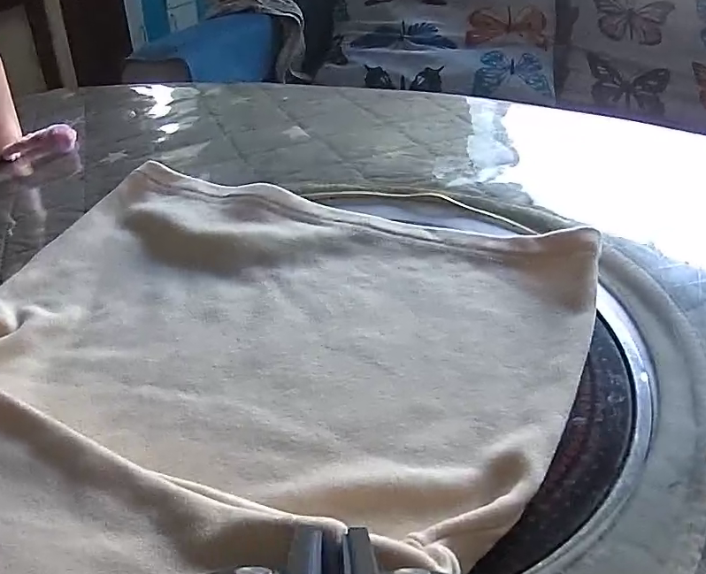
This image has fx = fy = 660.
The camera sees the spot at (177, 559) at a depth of 15.5 centimeters.
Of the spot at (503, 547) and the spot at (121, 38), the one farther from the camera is the spot at (121, 38).
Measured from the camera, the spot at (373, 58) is 151.2 centimeters away.
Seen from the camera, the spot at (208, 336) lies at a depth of 27.4 centimeters.
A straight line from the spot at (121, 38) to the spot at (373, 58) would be 146.7 centimeters long.
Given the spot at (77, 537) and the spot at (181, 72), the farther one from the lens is the spot at (181, 72).
